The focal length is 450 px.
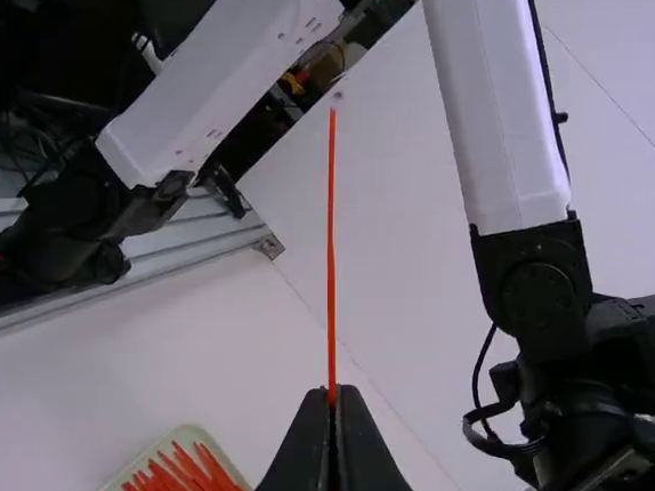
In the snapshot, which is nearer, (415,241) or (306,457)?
(306,457)

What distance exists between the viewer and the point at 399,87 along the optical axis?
74.0 centimetres

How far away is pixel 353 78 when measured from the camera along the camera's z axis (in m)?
0.76

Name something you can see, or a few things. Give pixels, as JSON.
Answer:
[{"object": "thin orange-red plastic cable tie", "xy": [332, 256]}]

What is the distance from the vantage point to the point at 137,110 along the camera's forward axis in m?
0.31

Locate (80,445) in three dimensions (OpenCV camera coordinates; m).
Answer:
(-0.206, 0.167, 0.371)

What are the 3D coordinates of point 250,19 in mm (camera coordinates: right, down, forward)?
(-48, -141, 280)

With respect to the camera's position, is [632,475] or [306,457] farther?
[632,475]

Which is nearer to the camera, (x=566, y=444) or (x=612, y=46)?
(x=566, y=444)

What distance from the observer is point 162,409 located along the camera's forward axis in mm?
454

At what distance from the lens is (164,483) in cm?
40.0

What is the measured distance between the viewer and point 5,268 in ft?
1.20

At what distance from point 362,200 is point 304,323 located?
0.787 ft

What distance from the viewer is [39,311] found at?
0.41 meters

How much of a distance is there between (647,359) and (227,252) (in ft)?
1.99

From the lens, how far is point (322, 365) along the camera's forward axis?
0.74 meters

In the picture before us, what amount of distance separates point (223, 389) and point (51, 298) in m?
0.22

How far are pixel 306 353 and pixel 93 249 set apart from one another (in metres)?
0.43
